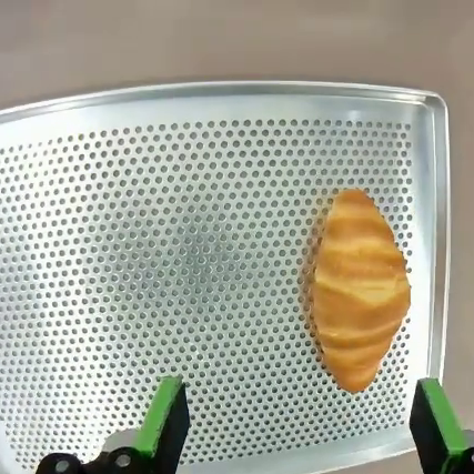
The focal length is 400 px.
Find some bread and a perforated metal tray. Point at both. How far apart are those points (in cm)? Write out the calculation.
Bread: pixel (360, 288), depth ≈ 25.0 cm
Perforated metal tray: pixel (110, 276), depth ≈ 25.4 cm
Gap across the image ≈ 16.7 cm
Depth gap = 25.4 - 25.0 = 0.4 cm
Straight-line distance = √(gap across the image² + depth gap²) = √(16.7² + 0.4²) = 16.7 cm
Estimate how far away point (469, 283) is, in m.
0.328
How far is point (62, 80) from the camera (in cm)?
22.0
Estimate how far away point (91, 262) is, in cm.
25.1
